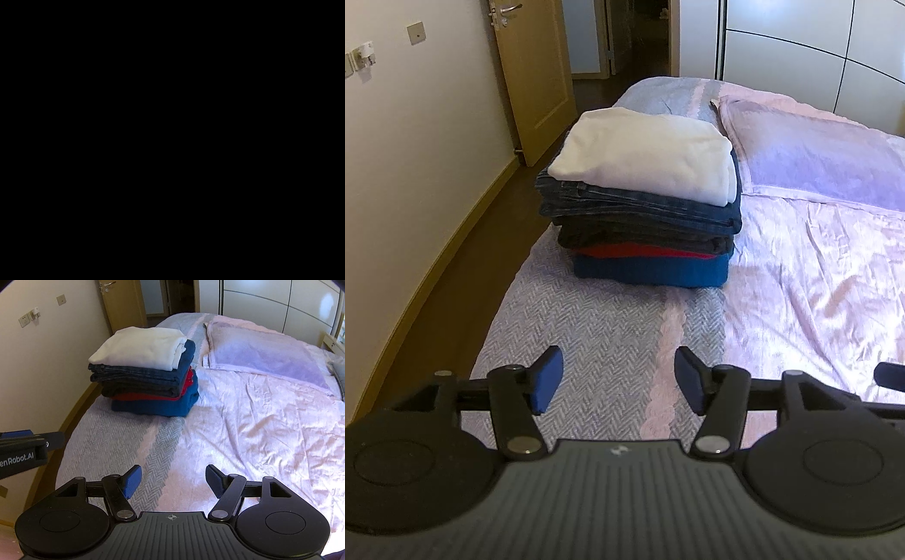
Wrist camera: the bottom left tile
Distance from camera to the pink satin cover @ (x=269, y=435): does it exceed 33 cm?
yes
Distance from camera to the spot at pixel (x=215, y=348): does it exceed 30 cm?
yes
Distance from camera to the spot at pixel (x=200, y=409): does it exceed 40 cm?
yes
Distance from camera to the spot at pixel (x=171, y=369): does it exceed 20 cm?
yes
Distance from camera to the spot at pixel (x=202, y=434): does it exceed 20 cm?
yes
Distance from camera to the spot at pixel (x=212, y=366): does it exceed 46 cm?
yes
